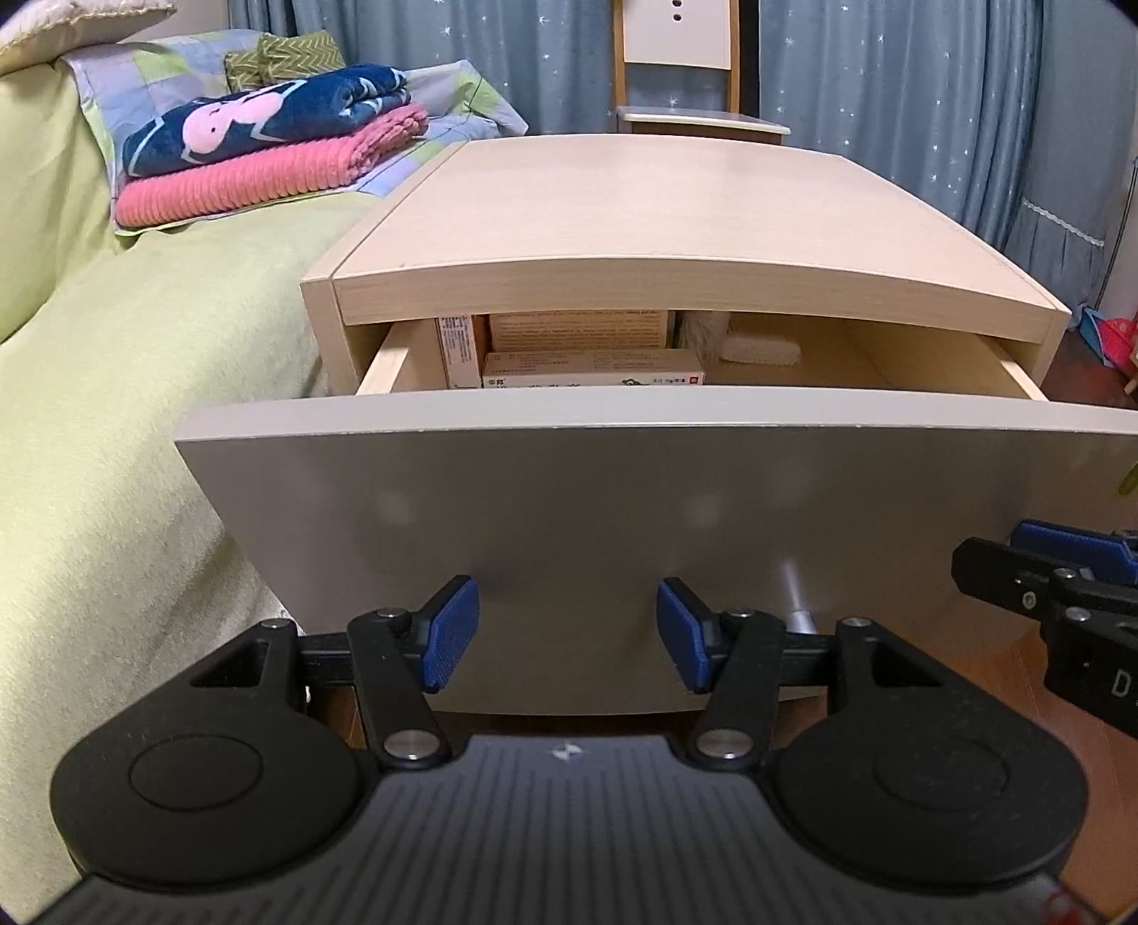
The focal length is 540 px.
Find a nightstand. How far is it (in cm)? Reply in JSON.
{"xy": [676, 214], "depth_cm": 23.6}
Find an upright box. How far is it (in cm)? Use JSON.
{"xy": [459, 351], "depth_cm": 27.6}
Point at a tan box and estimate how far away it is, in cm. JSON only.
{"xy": [580, 329], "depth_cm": 30.2}
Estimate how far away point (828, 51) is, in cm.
112.9
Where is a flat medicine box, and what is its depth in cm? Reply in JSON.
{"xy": [594, 372], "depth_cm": 29.0}
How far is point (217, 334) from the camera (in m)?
0.349
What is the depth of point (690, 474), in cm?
12.2
